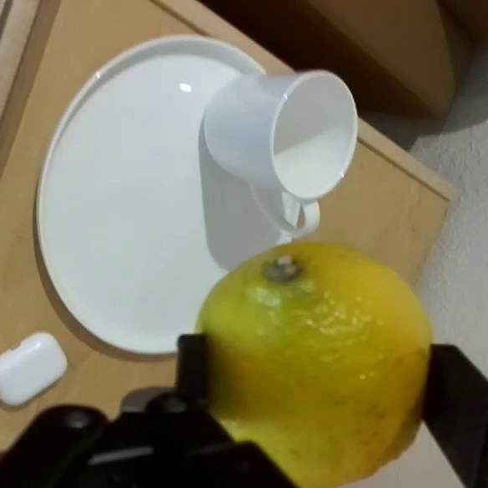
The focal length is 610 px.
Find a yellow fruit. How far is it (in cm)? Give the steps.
Location: (312, 324)
Edges: (300, 244), (338, 483)
Size in pixels = √((338 − 300)² + (483 − 244)²) = 242 px
True size ≈ 6.1 cm
Distance from the camera = focal length × true size / size in pixels = 610 × 6.1 / 242 = 15.4 cm
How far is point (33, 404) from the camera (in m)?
0.514
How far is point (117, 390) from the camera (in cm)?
55.8
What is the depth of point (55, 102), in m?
0.457
